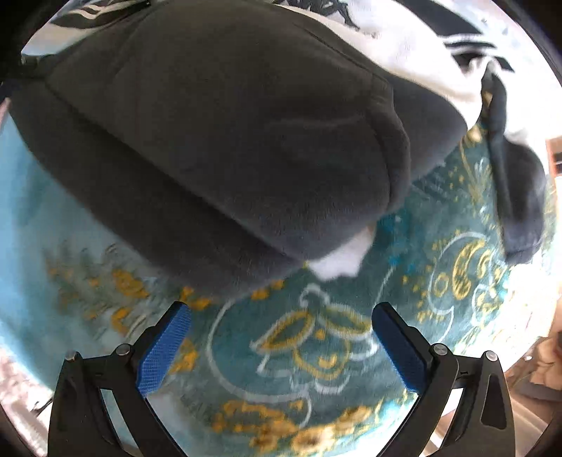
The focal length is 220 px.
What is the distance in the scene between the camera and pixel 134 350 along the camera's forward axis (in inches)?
2.45

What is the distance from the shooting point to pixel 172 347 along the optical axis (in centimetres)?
8.5

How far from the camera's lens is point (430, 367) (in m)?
0.054

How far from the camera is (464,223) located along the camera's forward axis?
17.4cm

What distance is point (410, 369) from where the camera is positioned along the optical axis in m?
0.064

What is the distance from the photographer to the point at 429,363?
5.5 cm

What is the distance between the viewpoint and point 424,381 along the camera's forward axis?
0.052 meters

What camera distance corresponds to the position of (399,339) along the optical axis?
76mm

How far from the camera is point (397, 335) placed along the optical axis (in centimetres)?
7.9
